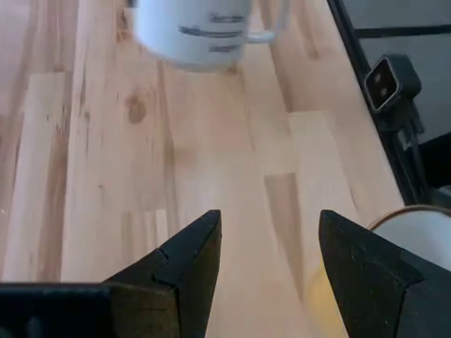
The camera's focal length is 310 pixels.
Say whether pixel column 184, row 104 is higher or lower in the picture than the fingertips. Higher
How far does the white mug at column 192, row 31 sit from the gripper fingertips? Approx. 179 mm
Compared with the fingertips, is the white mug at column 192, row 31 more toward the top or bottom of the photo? Top
